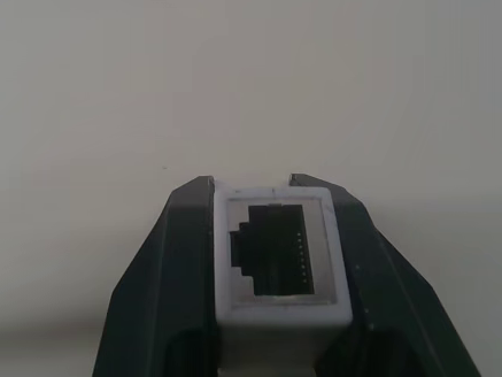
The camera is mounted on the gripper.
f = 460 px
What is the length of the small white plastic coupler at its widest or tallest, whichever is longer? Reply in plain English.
Roughly 29 mm.
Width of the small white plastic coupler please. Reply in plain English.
Around 19 mm across.
